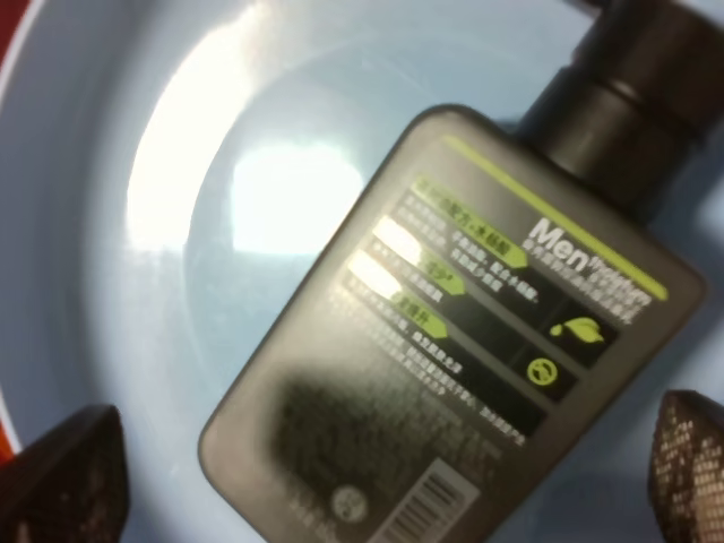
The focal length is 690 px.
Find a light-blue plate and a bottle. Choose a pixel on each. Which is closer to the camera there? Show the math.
Light-blue plate: pixel (136, 170), depth: about 18.8 cm
Bottle: pixel (451, 341), depth: about 12.9 cm
Comparison: 12.9 < 18.8
Closer: bottle
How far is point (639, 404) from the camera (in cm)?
15.6
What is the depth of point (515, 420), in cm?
12.8
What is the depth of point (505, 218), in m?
0.124
